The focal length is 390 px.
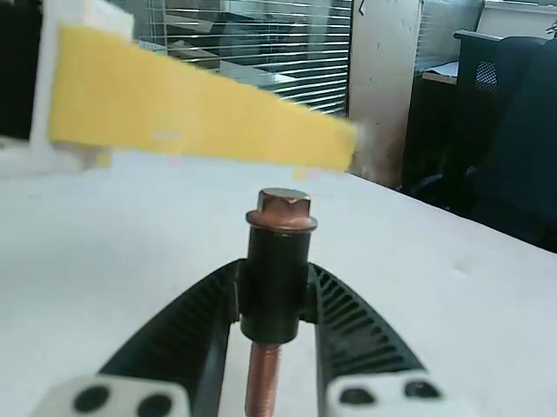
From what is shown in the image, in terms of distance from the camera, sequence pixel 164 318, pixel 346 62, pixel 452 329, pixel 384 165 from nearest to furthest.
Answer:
pixel 164 318
pixel 452 329
pixel 346 62
pixel 384 165

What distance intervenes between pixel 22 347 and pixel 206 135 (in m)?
0.224

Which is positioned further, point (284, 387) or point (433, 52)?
point (433, 52)

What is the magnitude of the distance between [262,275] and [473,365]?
21.8cm

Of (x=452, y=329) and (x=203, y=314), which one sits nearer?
(x=203, y=314)

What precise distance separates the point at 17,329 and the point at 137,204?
0.185m

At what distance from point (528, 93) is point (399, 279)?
0.889ft

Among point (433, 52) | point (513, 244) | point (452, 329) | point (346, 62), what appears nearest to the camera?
point (452, 329)

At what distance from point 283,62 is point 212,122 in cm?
97.8

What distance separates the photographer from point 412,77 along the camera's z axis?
4.732 feet

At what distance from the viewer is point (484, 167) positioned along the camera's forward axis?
48.6 cm

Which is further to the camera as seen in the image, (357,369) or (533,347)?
(533,347)

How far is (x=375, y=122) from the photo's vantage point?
1.326 metres

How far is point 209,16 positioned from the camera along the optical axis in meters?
0.866

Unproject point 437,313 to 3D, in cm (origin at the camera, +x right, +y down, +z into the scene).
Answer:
(12.0, 8.4, 31.5)

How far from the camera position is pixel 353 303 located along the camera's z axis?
4.27 inches

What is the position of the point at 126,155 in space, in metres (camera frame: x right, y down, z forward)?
(-0.222, -0.074, 0.543)

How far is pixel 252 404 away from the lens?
0.140 metres

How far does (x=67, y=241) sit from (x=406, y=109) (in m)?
1.359

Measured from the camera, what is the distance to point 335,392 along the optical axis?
75mm

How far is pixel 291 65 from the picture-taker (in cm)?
105.6

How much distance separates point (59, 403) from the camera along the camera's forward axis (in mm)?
69

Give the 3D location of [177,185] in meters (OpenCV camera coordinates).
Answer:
(-0.132, -0.028, 0.474)
